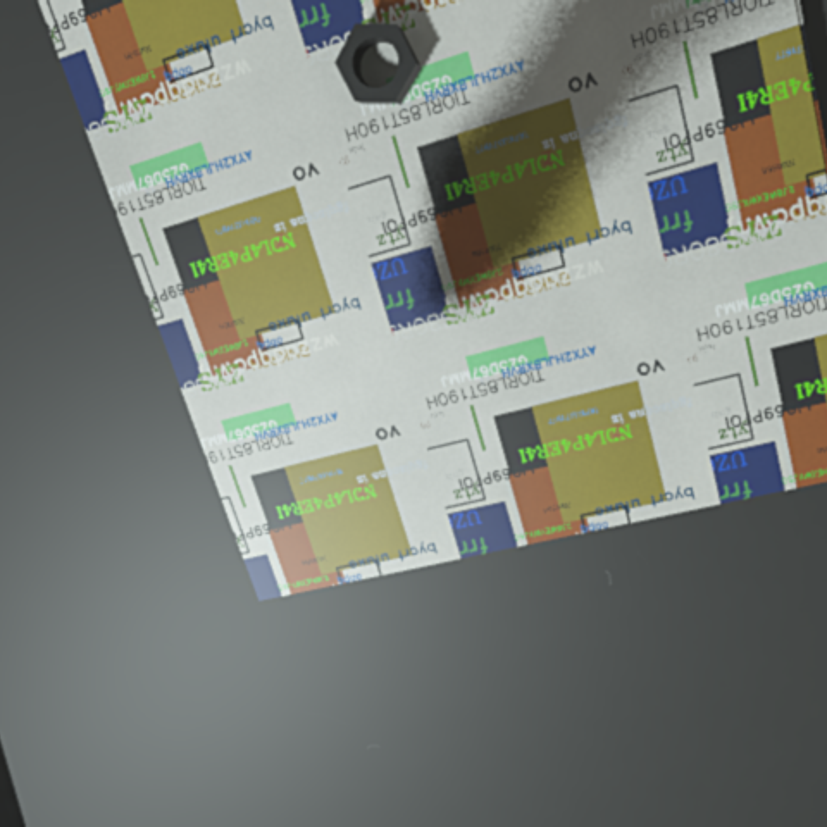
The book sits 9.9cm from the gripper's fingertips.
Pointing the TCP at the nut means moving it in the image up.
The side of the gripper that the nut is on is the left.
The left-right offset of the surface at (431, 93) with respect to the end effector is 0.5cm to the left.
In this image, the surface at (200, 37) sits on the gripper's left.
